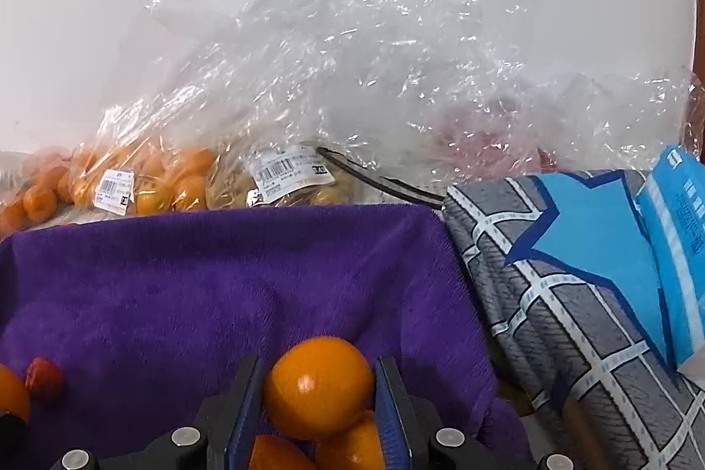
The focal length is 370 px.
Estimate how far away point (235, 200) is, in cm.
25.6
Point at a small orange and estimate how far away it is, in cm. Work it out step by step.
Position in the image: (317, 385)
Edges: (270, 420), (364, 358)
Size in the image = √((364 − 270)² + (420 − 358)²) = 113 px
Physical size ≈ 3.6 cm
Depth = focal length × physical size ÷ size in the image = 370 × 3.6 ÷ 113 = 11.8 cm
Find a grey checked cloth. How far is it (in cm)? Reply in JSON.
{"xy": [583, 344], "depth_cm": 11.0}
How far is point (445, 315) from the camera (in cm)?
15.0
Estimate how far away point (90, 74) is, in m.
0.312
